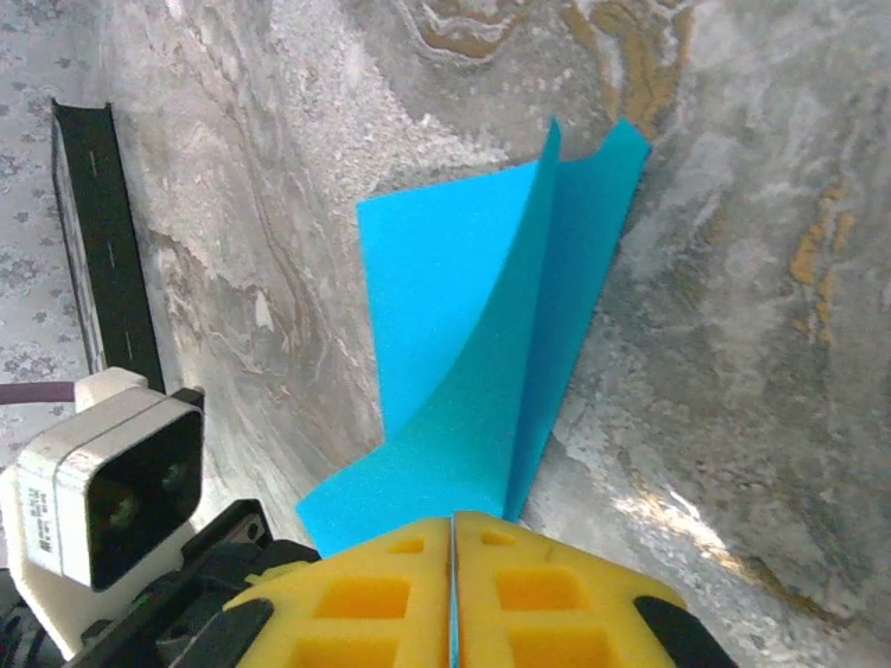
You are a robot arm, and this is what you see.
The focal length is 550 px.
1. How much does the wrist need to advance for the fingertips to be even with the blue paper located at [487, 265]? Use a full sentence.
Measured along the approach axis, the fingertips are short of the blue paper located at [487, 265] by 4.5 centimetres.
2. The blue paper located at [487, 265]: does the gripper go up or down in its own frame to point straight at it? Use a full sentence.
In the end effector's frame, the vertical direction toward the blue paper located at [487, 265] is up.
